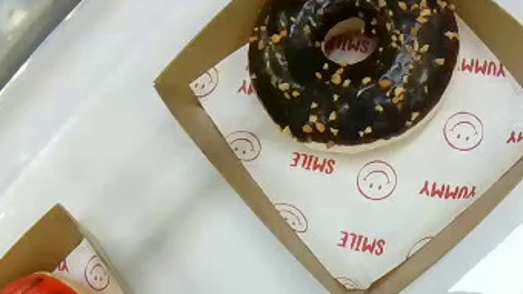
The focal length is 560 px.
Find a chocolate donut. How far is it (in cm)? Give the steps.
Position in the image: (325, 102)
Edges: (249, 47), (457, 47)
Size in the image = 457 - 249 = 208 px
Physical size: about 8.8 cm
Distance from the camera = focal length * physical size / size in the image = 560 * 8.8 / 208 = 23.7 cm
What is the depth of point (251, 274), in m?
0.25
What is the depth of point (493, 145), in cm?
22.3
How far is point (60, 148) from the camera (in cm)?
28.2
